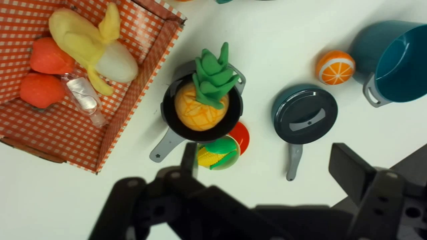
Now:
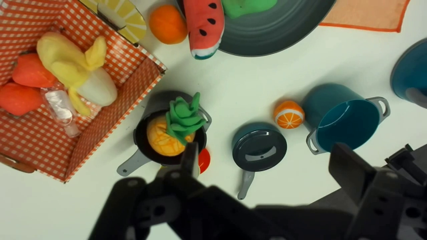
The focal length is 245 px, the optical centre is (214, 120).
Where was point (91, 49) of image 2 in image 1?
[103, 20]
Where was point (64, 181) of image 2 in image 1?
[95, 172]
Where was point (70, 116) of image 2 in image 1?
[94, 105]
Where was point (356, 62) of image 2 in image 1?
out of view
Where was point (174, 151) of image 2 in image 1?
[208, 121]
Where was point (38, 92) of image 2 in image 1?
[59, 81]
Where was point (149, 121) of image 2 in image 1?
[176, 93]
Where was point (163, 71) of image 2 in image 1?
[183, 22]
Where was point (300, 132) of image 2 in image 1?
[352, 87]
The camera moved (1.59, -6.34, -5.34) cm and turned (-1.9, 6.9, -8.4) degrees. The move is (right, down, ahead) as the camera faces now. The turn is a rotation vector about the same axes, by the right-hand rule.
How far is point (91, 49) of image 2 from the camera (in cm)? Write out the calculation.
Match in image 1: (103, 20)
Lens distortion: small
Corrected for the turn = (103, 20) rotated by (1.9, -6.9, 8.4) degrees = (81, -15)
Disparity in y = -15 − 49 = -64 px
Pixels from centre = -15 − 120 = -135 px
Depth = (focal length × move down − pixels from centre × move ahead) / disparity = (245 × (-6.34) − (-135) × (-5.34)) / (-64) = (-1553.3 − 720.9) / (-64) = -2274.2 / (-64) = 35.5 cm
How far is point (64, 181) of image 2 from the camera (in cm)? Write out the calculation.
Match in image 1: (95, 172)
Lens distortion: small
Corrected for the turn = (95, 172) rotated by (1.9, -6.9, 8.4) degrees = (51, 146)
Disparity in y = 146 − 181 = -35 px
Pixels from centre = 146 − 120 = 26 px
Depth = (focal length × move down − pixels from centre × move ahead) / disparity = (245 × (-6.34) − 26 × (-5.34)) / (-35) = (-1553.3 − (-138.84)) / (-35) = -1414.46 / (-35) = 40.4 cm
